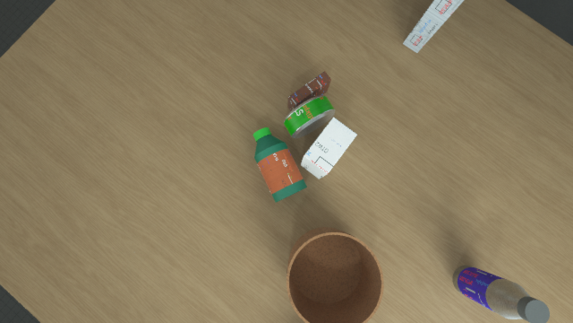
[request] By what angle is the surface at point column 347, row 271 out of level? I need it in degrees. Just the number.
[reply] 0
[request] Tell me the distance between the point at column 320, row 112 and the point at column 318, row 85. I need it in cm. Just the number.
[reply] 5.9
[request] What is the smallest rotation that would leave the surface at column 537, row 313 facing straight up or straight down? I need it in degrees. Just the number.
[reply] 0
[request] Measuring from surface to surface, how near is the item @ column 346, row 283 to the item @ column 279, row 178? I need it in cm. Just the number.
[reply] 6.7
